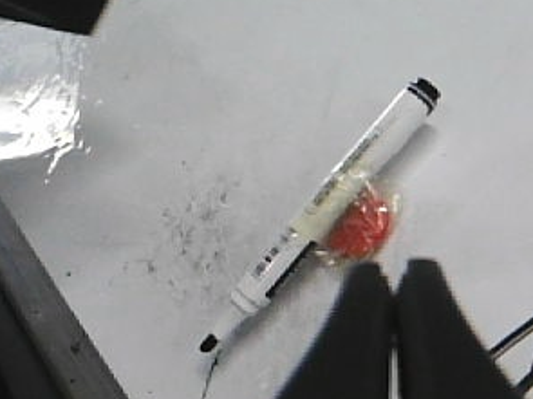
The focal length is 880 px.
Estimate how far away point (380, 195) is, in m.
0.37
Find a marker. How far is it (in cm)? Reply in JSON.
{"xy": [414, 103], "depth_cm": 36.9}
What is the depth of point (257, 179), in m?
0.41
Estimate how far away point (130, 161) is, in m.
0.46
